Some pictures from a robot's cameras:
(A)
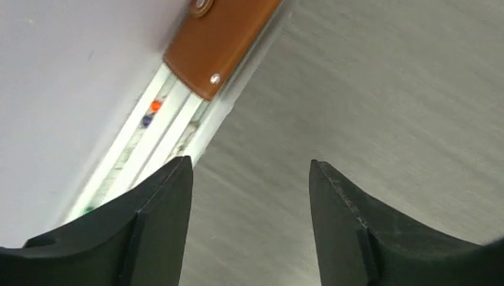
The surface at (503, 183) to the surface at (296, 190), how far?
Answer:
130 mm
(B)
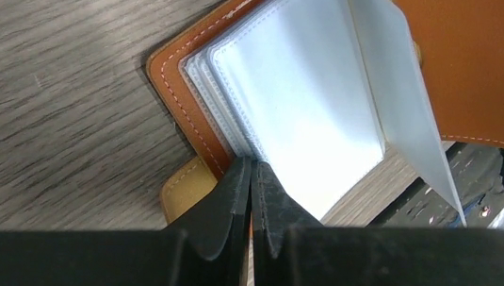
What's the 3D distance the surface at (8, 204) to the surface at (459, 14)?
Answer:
145 mm
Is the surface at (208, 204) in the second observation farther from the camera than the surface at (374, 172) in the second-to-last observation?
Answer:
No
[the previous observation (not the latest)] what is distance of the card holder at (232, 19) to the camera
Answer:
261 mm
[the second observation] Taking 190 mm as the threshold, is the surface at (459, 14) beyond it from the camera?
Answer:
No
